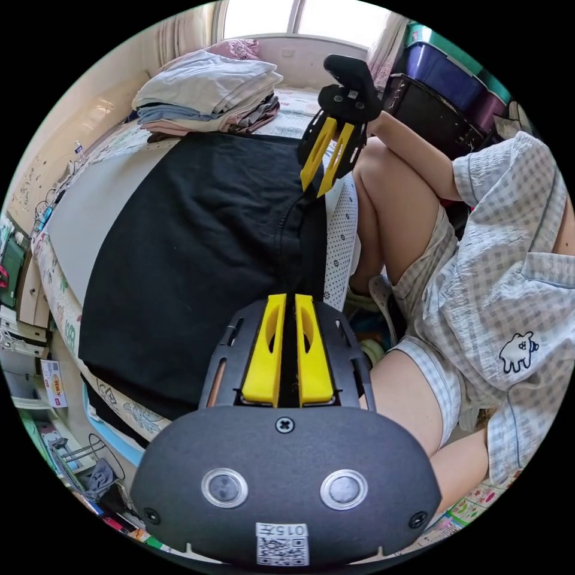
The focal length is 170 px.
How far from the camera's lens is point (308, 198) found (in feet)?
0.818

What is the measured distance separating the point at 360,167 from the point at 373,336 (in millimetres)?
492

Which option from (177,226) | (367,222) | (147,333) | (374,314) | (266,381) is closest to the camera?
(266,381)

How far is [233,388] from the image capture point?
0.062 meters

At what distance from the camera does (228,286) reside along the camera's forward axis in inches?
7.94

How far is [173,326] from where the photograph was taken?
7.00 inches

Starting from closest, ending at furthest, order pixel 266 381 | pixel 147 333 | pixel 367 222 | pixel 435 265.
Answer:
pixel 266 381 < pixel 147 333 < pixel 435 265 < pixel 367 222

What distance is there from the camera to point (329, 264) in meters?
0.236

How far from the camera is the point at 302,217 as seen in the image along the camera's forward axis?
0.793 ft

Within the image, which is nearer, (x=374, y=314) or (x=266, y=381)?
(x=266, y=381)

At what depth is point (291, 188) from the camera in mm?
257

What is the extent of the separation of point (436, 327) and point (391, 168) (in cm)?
34.3

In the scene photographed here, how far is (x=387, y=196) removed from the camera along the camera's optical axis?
0.971 ft

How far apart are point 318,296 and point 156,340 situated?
218 millimetres

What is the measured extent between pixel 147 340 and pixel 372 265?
0.553m

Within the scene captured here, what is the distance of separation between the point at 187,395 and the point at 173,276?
155 millimetres

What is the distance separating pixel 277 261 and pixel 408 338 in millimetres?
346

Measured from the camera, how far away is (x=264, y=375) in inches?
2.67

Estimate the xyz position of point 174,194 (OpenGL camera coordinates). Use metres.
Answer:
(-0.214, 0.182, -0.238)

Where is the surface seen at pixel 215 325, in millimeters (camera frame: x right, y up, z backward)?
(-88, -39, -187)

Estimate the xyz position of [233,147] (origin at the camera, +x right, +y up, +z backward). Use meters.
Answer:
(-0.128, 0.338, -0.289)

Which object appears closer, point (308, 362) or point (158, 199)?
point (308, 362)

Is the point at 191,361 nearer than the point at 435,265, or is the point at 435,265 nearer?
the point at 191,361
